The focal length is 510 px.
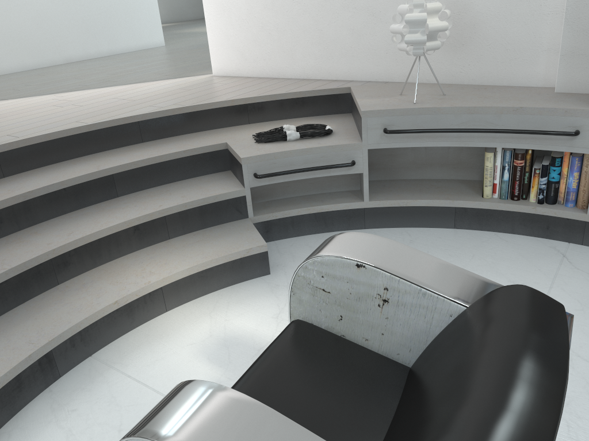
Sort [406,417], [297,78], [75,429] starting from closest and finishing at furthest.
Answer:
[406,417] < [75,429] < [297,78]

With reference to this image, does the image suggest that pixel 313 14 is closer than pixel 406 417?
No

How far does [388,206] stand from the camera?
2.88 metres

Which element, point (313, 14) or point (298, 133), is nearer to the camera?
point (298, 133)

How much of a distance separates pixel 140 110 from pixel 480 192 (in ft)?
6.83

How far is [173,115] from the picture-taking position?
3.14 meters

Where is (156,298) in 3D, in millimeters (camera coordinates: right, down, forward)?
(-618, 416, 2277)

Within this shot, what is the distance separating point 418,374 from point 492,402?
399 millimetres

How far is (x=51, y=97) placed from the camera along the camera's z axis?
3.86 meters

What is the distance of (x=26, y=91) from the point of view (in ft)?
14.0

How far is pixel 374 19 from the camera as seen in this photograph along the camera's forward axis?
3.27 metres

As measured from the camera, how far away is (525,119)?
250 centimetres

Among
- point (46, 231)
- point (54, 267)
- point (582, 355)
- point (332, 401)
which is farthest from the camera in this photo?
point (46, 231)

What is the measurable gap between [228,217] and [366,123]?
2.94ft

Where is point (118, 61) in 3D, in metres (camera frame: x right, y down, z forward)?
(-2.02, -1.66, 5.86)

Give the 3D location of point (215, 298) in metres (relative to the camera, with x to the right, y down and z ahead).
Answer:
(-0.37, 0.44, 2.41)

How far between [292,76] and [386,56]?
78 centimetres

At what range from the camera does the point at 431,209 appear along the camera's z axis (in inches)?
112

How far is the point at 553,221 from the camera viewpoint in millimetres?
2622

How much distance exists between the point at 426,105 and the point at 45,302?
2.05 m

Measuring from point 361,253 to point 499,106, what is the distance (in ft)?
5.16

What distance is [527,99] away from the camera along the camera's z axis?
8.61ft

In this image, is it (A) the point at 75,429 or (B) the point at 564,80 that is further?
(B) the point at 564,80
